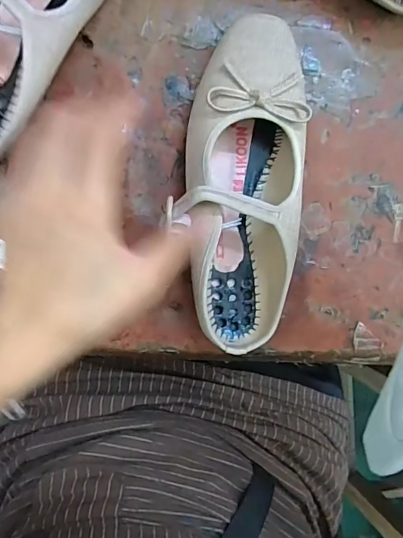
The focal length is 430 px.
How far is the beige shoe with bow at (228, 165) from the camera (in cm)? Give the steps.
Endpoints: (256, 14), (222, 351)
True size ≈ 25.6 cm
Size in pixels = √((256 − 222)² + (351 − 14)²) = 339 px
Distance from the camera = focal length × true size ÷ size in pixels = 430 × 25.6 ÷ 339 = 32.5 cm
